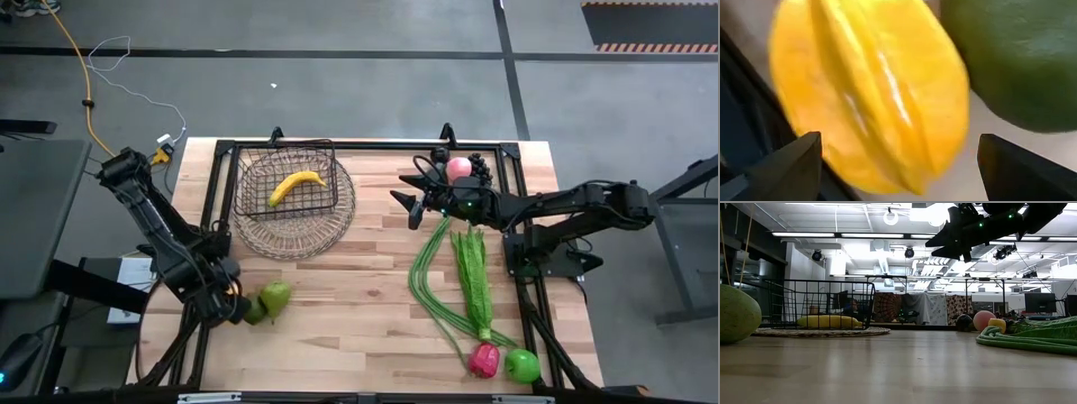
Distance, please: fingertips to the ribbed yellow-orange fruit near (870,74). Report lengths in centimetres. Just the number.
3.2
